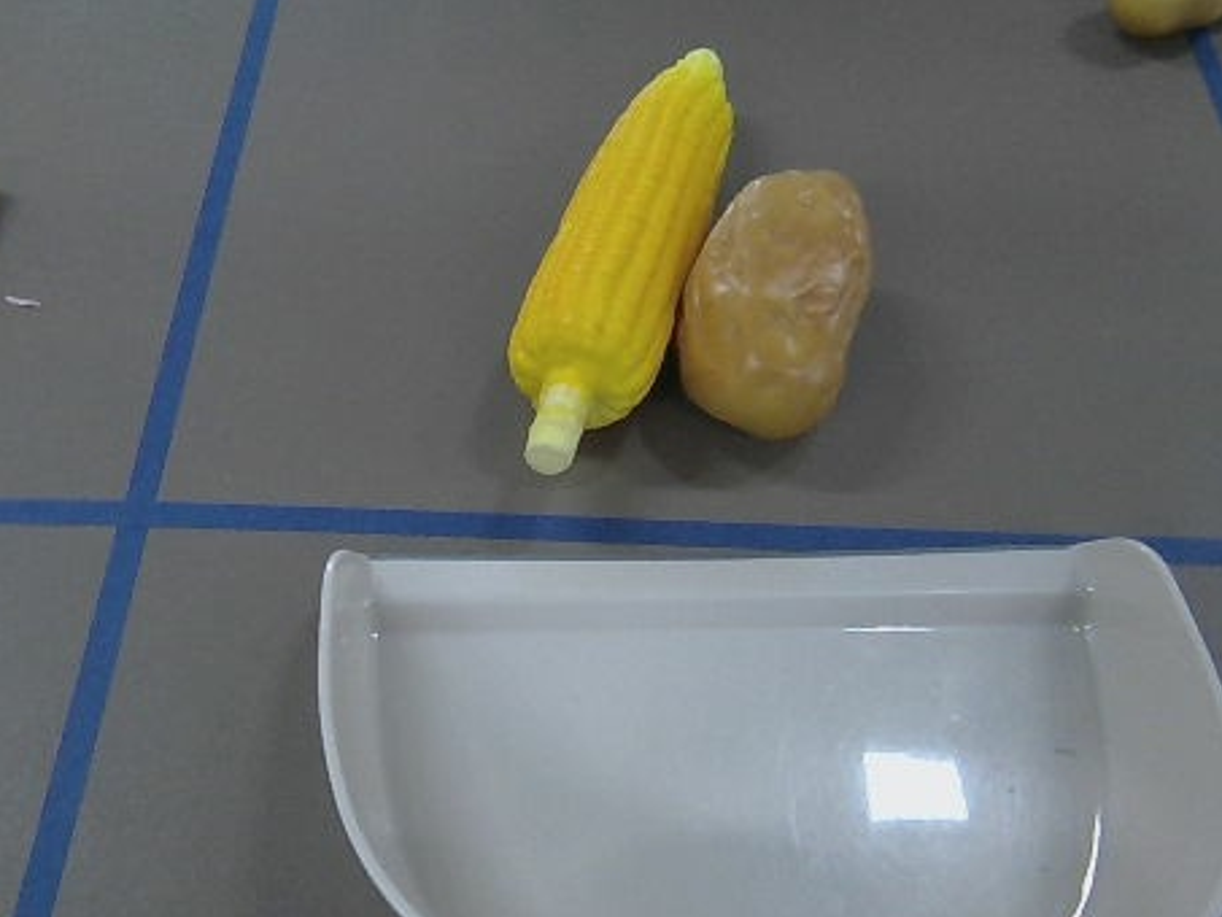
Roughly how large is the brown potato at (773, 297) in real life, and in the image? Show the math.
True span ≈ 8.8 cm
Edge pixels: (736, 427), (811, 171)
Span in the image = √((811 − 736)² + (427 − 171)²) = 267 px
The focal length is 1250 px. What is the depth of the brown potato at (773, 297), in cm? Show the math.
Distance = focal length × true span / span in the image = 1250 × 8.8 / 267 = 41.2 cm
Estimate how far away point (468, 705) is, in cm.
35.8
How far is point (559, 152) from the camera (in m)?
0.482
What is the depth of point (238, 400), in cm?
42.2
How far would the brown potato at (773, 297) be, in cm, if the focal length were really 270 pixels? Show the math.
Distance = focal length × true span / span in the image = 270 × 8.8 / 267 = 8.9 cm
